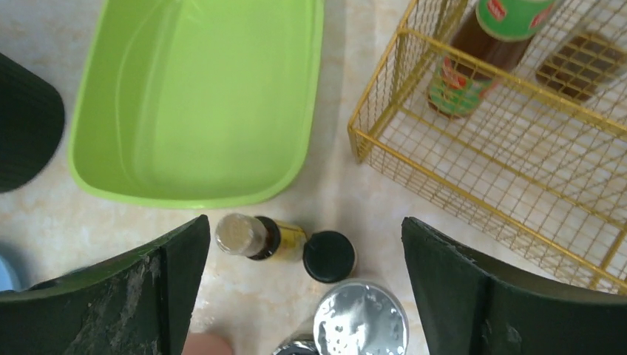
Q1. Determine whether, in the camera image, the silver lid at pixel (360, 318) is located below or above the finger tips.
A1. below

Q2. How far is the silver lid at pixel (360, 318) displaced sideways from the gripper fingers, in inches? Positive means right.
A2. 1.3

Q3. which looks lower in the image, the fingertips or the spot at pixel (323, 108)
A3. the fingertips

